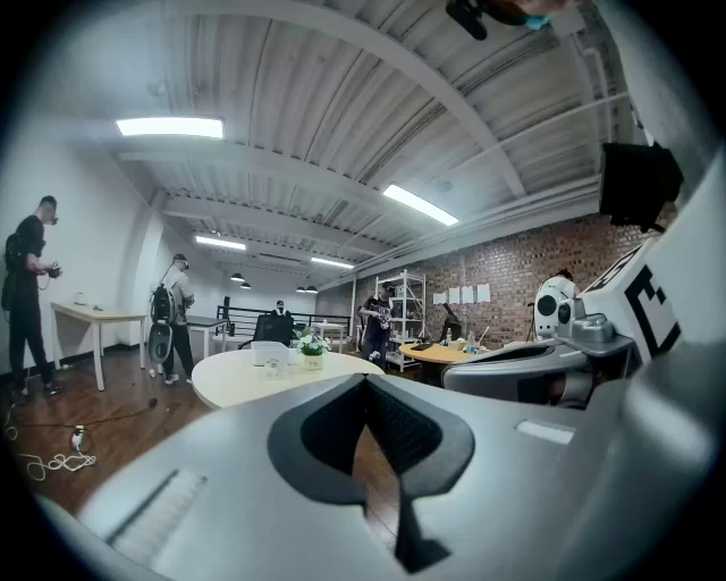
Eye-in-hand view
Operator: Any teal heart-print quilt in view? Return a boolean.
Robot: False
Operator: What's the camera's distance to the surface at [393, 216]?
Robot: 2.70 m
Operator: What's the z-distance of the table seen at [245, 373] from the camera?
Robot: 0.65 m
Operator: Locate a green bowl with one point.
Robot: This image doesn't seem to have a green bowl in it.
